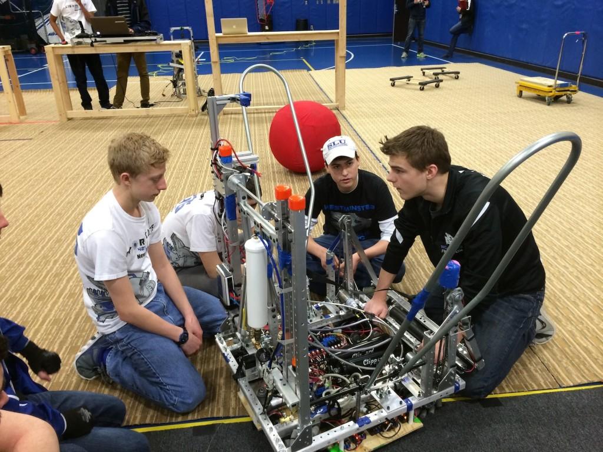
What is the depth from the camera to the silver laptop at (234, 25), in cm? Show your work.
Edge pixels: (220, 26), (247, 26)
Actual span across the view ≈ 36.4 cm
Span in the image = 247 − 220 = 27 px
Focal length ≈ 470 px
Depth = focal length × actual span ÷ span in the image = 470 × 36.4 ÷ 27 = 633.6 cm
